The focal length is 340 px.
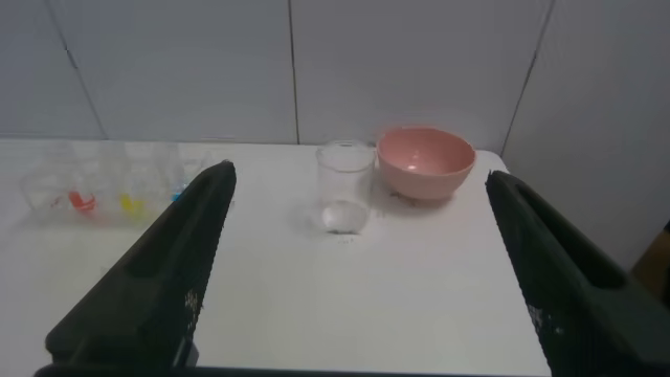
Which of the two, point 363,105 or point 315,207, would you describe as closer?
point 315,207

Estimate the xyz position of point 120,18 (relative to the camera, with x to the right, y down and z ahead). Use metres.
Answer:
(-0.349, -0.286, 0.554)

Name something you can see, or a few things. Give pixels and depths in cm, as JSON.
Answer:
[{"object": "rack", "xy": [105, 189], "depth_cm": 48.4}, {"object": "bowl", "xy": [427, 161], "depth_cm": 58.2}, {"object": "container", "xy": [343, 189], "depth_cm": 43.2}]

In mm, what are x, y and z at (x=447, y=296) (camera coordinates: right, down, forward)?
(133, 121, 393)

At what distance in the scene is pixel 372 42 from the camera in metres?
0.554

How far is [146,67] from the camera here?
601mm

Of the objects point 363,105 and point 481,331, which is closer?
point 481,331

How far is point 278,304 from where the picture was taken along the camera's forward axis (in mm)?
386

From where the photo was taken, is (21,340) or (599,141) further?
(599,141)

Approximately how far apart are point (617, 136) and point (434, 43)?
39.6 cm

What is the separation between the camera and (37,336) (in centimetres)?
35.6

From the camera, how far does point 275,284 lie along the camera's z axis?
0.408 m

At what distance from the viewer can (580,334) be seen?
74 millimetres

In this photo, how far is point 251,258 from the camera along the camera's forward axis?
1.446ft

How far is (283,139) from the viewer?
26.59 inches

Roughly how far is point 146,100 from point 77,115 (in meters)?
0.156

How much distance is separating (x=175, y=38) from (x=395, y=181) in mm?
437

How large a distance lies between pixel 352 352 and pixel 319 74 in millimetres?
446
